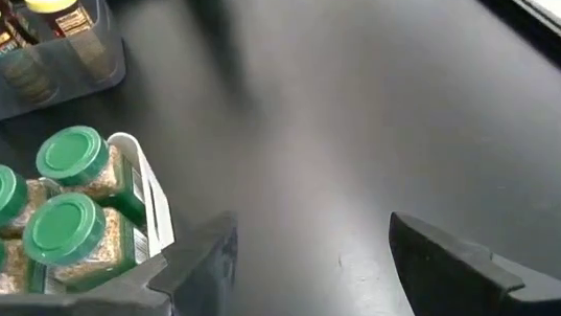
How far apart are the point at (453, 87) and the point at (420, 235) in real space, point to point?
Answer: roughly 361 mm
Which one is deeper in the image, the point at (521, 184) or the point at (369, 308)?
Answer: the point at (521, 184)
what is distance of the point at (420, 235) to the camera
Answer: roughly 88 mm
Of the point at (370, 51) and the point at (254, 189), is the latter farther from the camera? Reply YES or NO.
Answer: NO
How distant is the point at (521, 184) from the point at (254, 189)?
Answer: roughly 255 mm
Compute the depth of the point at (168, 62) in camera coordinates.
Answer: roughly 460 mm
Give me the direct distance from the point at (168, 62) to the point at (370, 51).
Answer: roughly 267 mm
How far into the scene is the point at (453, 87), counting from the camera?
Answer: roughly 393 mm
